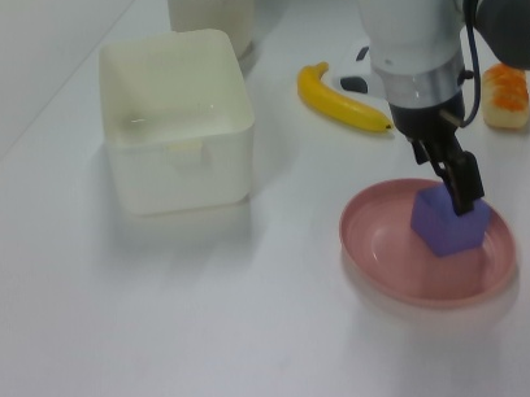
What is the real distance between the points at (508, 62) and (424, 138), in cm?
16.0
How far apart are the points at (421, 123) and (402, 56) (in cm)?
9.7
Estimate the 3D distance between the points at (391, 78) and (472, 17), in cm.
10.0
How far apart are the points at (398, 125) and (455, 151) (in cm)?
6.4
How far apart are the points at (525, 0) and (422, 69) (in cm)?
13.1
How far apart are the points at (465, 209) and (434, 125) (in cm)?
12.7
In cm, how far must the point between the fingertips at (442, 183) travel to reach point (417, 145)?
5.2
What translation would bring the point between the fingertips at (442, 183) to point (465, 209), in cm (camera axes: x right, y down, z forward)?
1.0, 2.3, -5.0
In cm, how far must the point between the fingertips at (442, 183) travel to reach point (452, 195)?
7.3
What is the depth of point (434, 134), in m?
0.822
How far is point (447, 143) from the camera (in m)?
0.832
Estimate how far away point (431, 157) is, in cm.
85.7
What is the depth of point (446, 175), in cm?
85.6
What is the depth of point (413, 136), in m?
0.834
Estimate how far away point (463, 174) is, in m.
0.818
